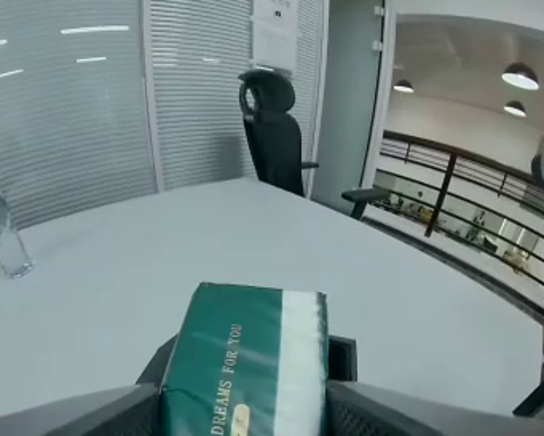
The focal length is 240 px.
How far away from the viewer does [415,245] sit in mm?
2252

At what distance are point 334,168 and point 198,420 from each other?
252.2 centimetres

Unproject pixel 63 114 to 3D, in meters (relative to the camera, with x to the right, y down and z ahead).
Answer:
(-0.719, -0.415, 0.671)

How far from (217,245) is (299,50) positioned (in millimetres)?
1379

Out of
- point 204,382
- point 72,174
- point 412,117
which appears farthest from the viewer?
point 412,117

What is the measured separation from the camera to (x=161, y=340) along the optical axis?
24.3 centimetres

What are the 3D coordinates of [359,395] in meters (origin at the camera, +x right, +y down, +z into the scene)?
(0.030, 0.054, 0.062)

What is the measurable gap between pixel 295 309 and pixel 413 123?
4325mm

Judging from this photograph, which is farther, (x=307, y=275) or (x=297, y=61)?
(x=297, y=61)

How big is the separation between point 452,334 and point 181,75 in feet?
3.93

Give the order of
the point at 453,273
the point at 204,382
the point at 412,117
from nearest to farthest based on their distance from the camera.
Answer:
the point at 204,382, the point at 453,273, the point at 412,117

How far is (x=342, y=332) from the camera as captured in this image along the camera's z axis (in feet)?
0.94

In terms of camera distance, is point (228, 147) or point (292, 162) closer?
point (292, 162)

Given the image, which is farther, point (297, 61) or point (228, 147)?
point (297, 61)

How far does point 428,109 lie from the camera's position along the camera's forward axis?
10.665ft

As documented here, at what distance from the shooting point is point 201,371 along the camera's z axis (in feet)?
0.25

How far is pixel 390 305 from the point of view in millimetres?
346

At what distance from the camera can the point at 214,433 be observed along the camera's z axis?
58mm

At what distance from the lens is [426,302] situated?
0.36 meters

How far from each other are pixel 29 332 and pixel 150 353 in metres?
0.19

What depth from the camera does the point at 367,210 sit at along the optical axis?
2.78 metres

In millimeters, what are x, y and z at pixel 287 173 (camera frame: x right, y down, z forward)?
(61, -171, 936)

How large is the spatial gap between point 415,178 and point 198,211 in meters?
2.56
